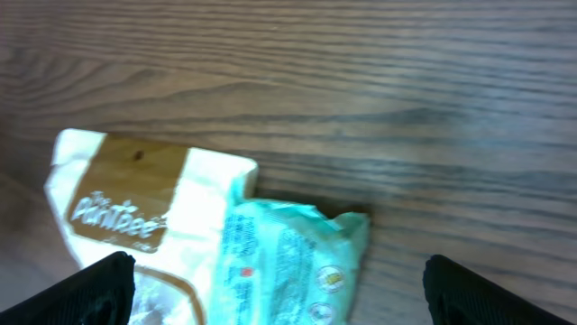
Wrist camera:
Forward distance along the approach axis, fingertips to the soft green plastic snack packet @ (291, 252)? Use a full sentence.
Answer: Only counting the approach direction, the soft green plastic snack packet @ (291, 252) is forward of the fingertip plane by 31 mm.
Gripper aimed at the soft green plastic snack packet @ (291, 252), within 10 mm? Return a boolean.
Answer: false
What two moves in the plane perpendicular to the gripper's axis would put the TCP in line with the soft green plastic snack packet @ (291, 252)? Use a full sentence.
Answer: In the end effector's frame, pointing the fingers straight at the soft green plastic snack packet @ (291, 252) calls for a shift of 3 mm to the right and 21 mm down.
